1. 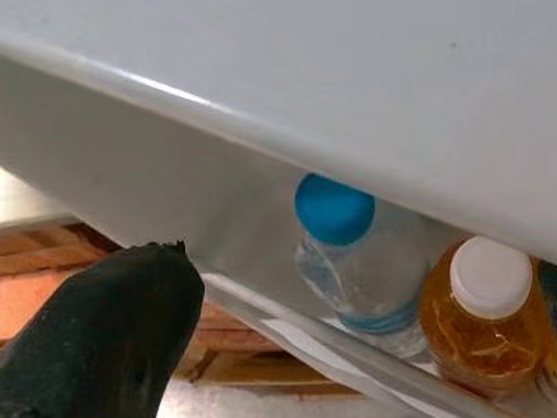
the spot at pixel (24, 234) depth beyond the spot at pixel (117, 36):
21 in.
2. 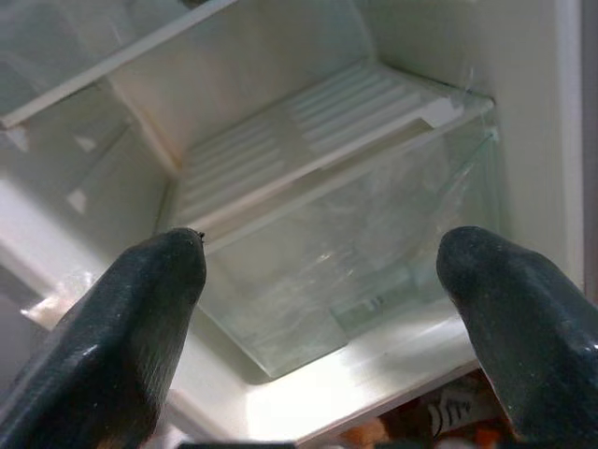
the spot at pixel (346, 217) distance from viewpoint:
15 in.
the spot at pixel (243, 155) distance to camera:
17 in.
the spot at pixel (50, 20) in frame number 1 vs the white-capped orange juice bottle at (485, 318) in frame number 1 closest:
The spot at pixel (50, 20) in frame number 1.
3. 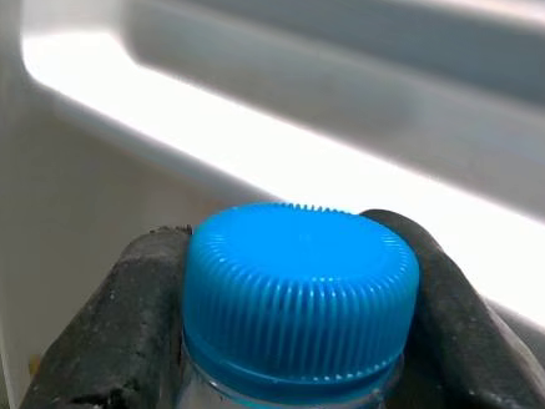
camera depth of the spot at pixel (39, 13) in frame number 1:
4 in.
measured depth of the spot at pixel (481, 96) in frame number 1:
3 in.
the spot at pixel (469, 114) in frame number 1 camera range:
3 in.
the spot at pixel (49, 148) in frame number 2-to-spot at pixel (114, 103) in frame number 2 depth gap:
6 in.
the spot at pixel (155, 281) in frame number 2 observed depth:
3 in.
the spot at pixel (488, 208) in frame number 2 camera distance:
16 in.
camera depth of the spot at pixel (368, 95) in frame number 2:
16 in.
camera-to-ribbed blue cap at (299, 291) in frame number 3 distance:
2 in.
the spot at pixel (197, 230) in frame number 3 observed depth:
3 in.
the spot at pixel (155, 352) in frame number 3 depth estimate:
2 in.
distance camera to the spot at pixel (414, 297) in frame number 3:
3 in.
